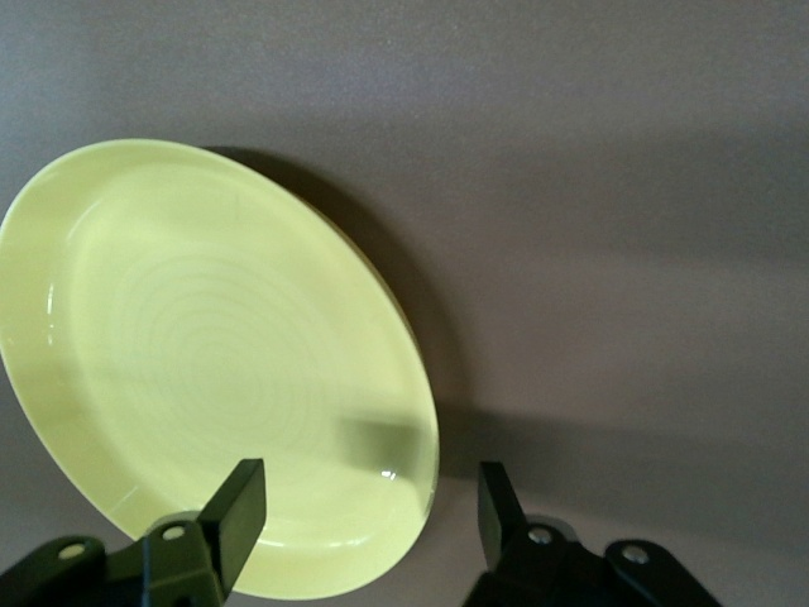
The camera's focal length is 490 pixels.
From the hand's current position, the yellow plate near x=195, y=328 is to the left.
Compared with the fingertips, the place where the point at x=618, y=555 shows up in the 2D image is lower.
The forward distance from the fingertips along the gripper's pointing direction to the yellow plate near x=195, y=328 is 23 millimetres.
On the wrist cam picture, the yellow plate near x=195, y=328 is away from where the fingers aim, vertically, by 49 millimetres up.
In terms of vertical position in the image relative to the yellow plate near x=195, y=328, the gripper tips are further down.
